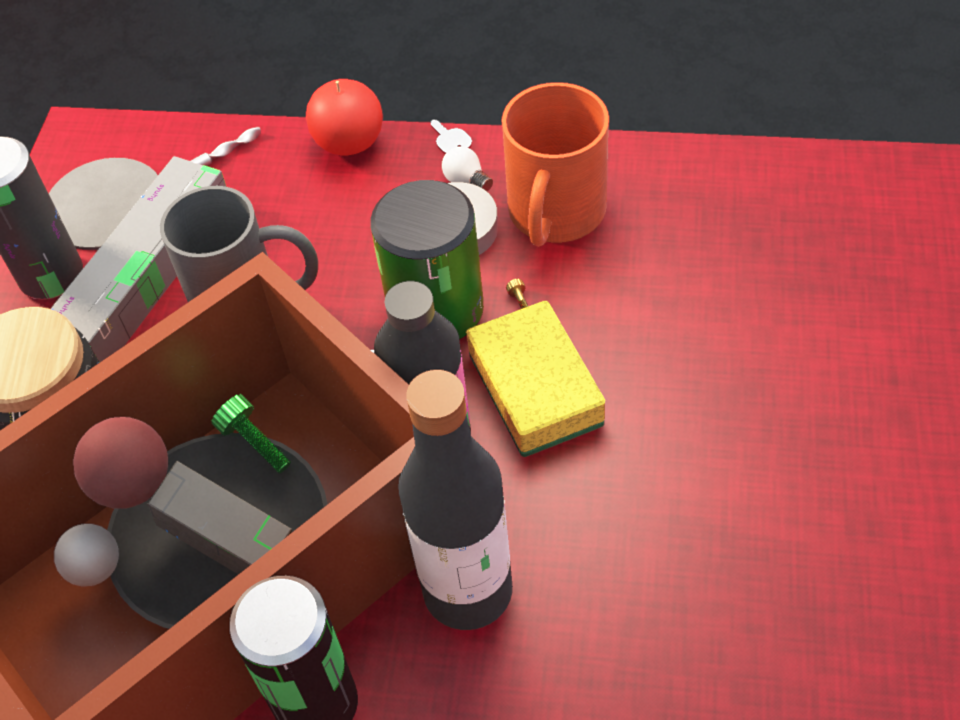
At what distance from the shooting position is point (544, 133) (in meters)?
1.02

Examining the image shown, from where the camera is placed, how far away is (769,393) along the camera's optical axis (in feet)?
3.02

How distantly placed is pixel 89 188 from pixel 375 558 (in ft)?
1.53

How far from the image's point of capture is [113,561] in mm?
817

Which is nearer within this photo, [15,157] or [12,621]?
[12,621]

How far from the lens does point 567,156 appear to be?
3.084ft

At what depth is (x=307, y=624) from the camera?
695 mm

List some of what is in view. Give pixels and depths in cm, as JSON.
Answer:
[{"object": "can", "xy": [32, 228], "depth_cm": 95.3}, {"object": "mug", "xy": [556, 178], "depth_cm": 95.8}]

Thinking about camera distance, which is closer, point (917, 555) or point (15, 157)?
point (917, 555)

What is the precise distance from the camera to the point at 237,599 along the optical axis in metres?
0.72

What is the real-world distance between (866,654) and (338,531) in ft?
1.12

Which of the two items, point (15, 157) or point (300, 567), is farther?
point (15, 157)

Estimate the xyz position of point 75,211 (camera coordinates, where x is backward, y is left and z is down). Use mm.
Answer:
(-1066, 338, -124)

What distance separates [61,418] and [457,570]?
0.27m

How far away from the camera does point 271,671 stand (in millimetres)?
694

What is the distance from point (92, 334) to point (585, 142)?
41.0 cm

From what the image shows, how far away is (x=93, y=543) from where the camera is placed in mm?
808

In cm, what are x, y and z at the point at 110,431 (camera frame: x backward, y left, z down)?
(-77.5, 22.4, 4.3)
